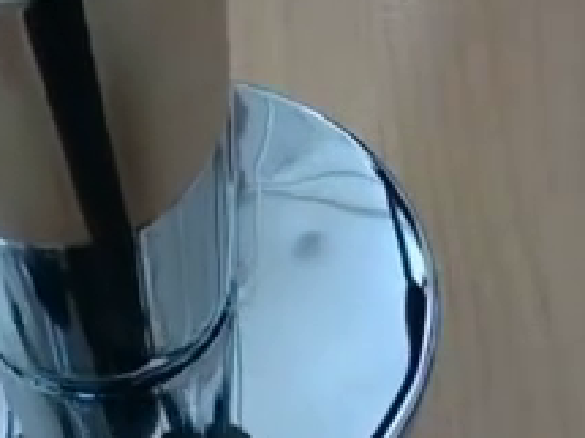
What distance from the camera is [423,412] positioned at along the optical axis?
132mm

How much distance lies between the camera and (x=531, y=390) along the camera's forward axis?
0.441 feet

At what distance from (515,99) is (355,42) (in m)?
0.034

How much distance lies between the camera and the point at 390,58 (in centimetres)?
18.5

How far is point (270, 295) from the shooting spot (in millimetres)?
137

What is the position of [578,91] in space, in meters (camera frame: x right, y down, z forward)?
(0.051, -0.023, 0.178)

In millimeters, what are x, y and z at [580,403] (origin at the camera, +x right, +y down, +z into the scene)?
(40, 27, 133)

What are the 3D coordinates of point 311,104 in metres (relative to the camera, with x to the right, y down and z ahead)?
(0.003, -0.021, 0.170)

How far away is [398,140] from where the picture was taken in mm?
170

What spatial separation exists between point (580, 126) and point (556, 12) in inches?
1.27

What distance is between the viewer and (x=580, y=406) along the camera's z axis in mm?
133

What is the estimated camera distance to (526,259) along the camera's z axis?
15.1cm

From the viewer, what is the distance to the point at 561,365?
0.138 metres

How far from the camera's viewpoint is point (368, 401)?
0.125 m
